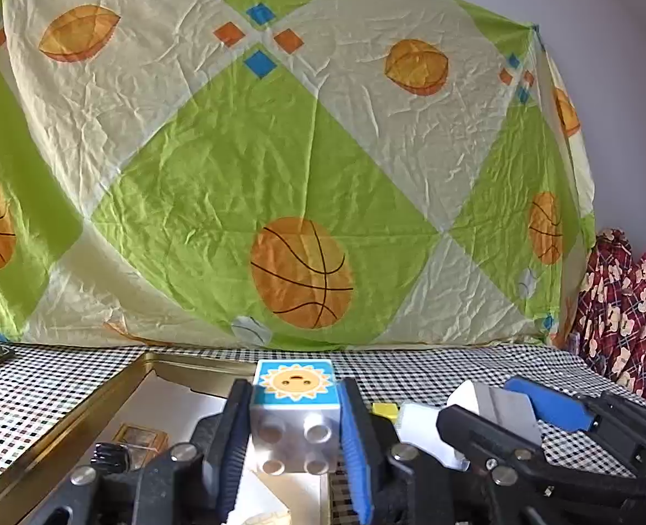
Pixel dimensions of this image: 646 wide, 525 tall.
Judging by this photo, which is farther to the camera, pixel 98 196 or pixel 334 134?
pixel 334 134

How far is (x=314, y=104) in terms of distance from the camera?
1.500 ft

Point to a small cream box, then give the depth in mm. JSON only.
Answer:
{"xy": [257, 522], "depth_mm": 145}

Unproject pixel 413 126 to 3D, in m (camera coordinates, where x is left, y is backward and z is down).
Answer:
(-0.150, -0.510, -0.225)

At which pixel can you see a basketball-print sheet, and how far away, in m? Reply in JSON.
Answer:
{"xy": [249, 147], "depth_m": 0.435}

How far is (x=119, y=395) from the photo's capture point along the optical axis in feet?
0.846

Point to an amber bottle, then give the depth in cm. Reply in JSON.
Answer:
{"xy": [139, 442], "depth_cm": 20.6}

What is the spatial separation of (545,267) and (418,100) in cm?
44.0

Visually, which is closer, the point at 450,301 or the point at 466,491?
the point at 466,491

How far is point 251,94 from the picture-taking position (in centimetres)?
42.7

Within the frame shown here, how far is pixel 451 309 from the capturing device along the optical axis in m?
0.565

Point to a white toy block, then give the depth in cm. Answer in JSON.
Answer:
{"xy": [296, 417], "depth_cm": 10.1}

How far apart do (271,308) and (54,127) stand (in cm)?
42.6

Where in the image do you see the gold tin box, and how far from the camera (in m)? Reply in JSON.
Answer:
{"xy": [45, 456], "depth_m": 0.133}

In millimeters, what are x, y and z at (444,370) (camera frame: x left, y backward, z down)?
(-194, -484, 163)

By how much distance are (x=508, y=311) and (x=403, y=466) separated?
64.7 centimetres

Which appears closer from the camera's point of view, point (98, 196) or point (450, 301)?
point (98, 196)

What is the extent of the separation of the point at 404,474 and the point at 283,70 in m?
0.504

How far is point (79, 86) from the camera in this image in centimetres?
34.2

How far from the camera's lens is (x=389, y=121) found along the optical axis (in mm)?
496

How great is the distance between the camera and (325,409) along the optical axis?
4.01 inches

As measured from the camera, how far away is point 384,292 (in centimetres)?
52.0
